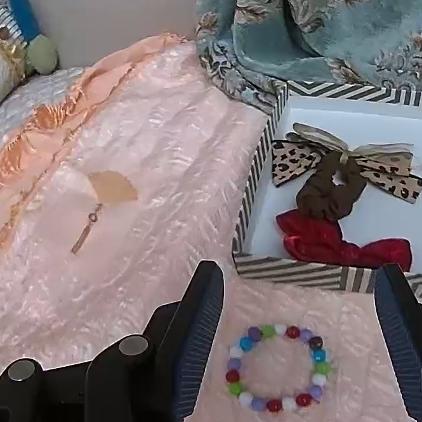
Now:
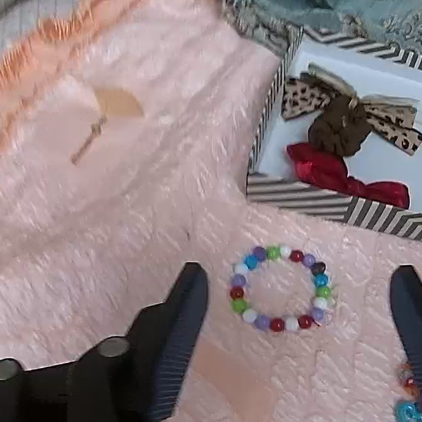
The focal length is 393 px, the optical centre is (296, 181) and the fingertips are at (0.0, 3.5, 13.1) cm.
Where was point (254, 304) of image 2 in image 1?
[251, 386]
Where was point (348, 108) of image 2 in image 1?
[340, 164]
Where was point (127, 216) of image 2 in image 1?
[119, 309]
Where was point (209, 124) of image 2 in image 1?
[196, 203]
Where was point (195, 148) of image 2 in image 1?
[184, 230]
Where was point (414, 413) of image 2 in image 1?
out of view
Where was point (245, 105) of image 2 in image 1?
[234, 177]
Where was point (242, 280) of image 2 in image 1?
[237, 363]
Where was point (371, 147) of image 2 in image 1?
[367, 203]
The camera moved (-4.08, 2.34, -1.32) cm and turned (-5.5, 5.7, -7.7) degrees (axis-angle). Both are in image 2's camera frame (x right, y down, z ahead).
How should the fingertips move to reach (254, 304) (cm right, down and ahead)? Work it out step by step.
Match in image 1: (251, 386)
Lens distortion: too large to triangulate
Estimated depth ~ 25.0 cm
Right of the camera ~ -2.8 cm
Down from the camera ~ 8.2 cm
From the fingertips = (right, down, depth) - fingertips = (-2.8, 8.2, 25.0) - (0.0, 3.5, 13.1) = (-2.8, 4.7, 11.9) cm
Between the fingers? no
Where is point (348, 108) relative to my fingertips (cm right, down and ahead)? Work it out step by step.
Match in image 1: (340, 164)
Lens distortion: small
Without the rotation = (340, 164) rotated by (5.5, -5.7, 7.7) degrees = (305, 130)
Disparity in x = 305 - 348 = -43 px
Pixels from centre = 305 - 296 = 9 px
Depth = (focal length * move right - pixels from centre * move ahead) / disparity = (393 * (-4.08) - 9 * (-1.32)) / (-43) = (-1603.44 - (-11.88)) / (-43) = -1591.56 / (-43) = 37.0 cm
Right of the camera = (x - centre x) * depth / focal length = (348 - 296) * 37.0 / 393 = 4.9 cm
Down from the camera = (y - centre y) * depth / focal length = (108 - 181) * 37.0 / 393 = -6.9 cm
From the fingertips = (right, down, depth) - fingertips = (4.9, -6.9, 37.0) - (0.0, 3.5, 13.1) = (4.9, -10.4, 23.9) cm
Between the fingers? no
